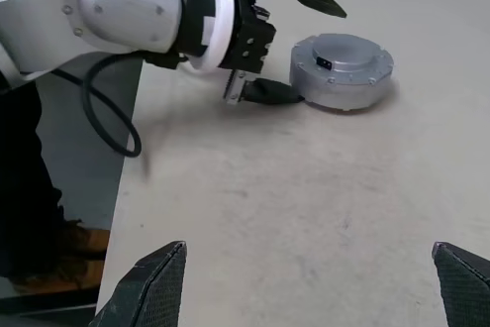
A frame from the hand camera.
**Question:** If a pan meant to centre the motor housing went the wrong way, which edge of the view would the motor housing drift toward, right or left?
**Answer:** Right

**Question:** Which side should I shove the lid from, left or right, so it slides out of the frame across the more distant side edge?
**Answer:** Right

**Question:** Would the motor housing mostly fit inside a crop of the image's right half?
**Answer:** Yes

